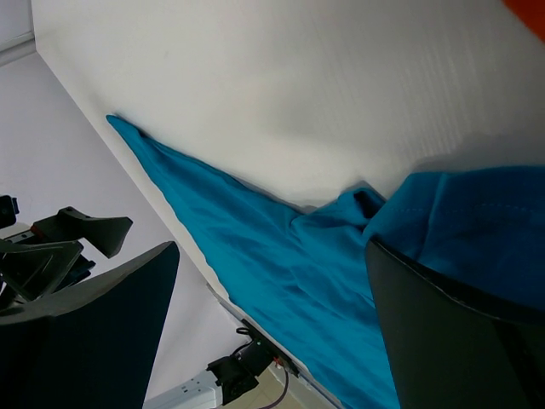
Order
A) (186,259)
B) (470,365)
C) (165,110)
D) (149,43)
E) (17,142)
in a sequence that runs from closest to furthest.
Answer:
(470,365), (149,43), (165,110), (17,142), (186,259)

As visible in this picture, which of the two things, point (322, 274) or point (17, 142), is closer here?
point (322, 274)

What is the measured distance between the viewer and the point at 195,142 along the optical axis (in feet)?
0.960

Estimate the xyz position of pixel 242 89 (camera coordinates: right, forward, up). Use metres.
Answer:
(-0.017, 0.183, 0.066)

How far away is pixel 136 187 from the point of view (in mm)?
835

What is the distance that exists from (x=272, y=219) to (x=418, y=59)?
16.0cm

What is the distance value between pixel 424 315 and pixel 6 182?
85.4 centimetres

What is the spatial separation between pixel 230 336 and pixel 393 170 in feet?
3.508

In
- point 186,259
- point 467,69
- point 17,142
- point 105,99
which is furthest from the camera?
point 186,259

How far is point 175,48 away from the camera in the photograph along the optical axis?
8.33 inches

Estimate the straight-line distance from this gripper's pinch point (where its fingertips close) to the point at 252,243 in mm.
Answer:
189

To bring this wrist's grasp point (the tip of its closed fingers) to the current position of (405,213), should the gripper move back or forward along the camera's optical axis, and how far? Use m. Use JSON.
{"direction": "back", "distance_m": 0.021}

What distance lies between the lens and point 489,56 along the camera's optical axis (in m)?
0.085

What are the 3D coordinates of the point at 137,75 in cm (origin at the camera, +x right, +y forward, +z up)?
(-12.2, 29.7, 12.0)

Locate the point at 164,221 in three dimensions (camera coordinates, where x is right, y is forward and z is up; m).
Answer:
(-0.269, 0.822, -0.030)

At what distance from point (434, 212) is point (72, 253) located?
1.215 ft

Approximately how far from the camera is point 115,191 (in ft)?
2.669

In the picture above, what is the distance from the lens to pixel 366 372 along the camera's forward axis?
0.323m

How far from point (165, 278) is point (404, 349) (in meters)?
0.091

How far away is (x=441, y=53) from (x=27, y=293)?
43.7 centimetres

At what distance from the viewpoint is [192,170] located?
1.075 feet

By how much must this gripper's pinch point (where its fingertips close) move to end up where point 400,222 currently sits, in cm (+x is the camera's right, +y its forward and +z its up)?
(5.2, -1.8, 1.2)

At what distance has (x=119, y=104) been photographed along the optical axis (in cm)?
42.2

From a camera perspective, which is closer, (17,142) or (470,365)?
(470,365)

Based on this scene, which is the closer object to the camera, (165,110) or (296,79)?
(296,79)

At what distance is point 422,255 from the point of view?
0.128m

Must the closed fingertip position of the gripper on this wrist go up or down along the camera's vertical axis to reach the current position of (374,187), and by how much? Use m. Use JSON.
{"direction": "up", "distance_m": 0.027}
